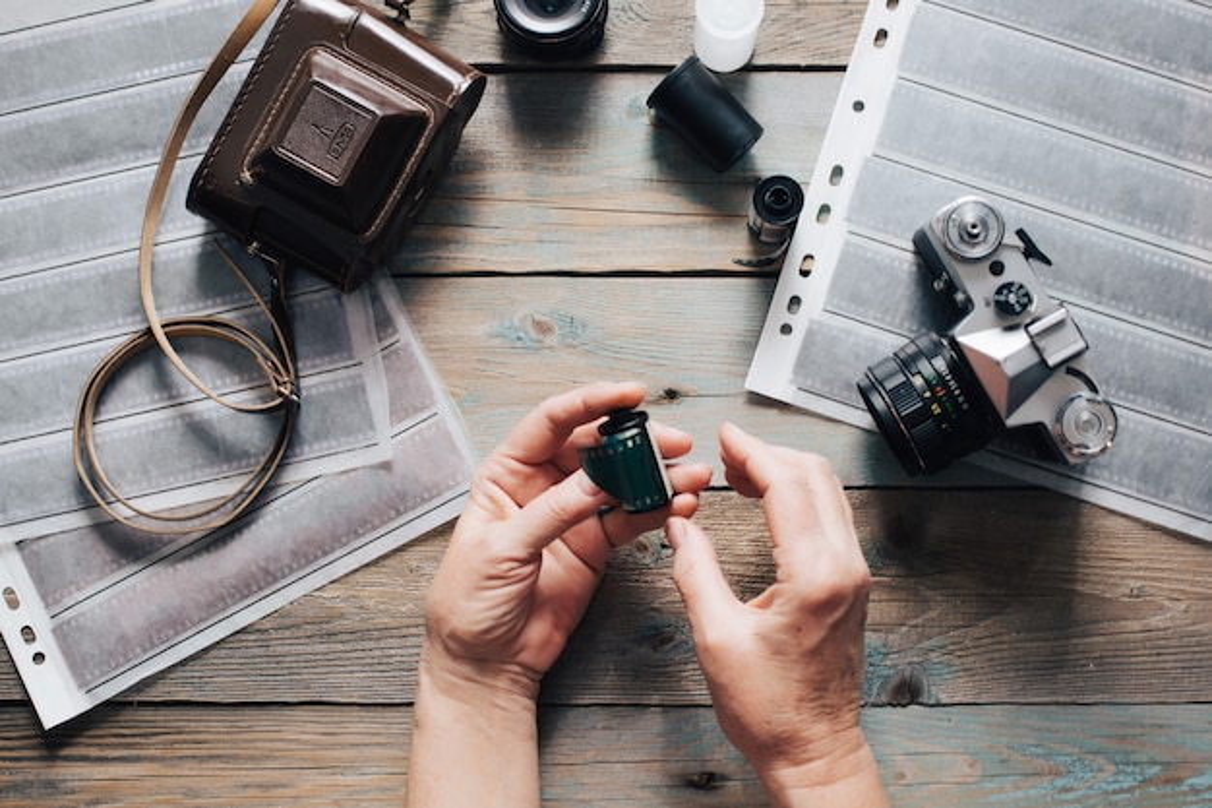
What's your best estimate of how long the 35mm film canister at (703, 115) is? A rough figure will do. Reply in plain English. Answer: Maybe 52mm.
How much is the width of the 35mm film canister at (703, 115)? A rough figure will do. Reply in plain English. Answer: About 33mm across.
teleop here, will the black camera lens at (928, 404) fit between the pads at 100mm open? Answer yes or no. Answer: yes
Estimate, in the real 3D scene, the distance from the 35mm film canister at (703, 115) to the black camera lens at (928, 404). A rough figure will do. Reply in plain English. Answer: Roughly 177mm.
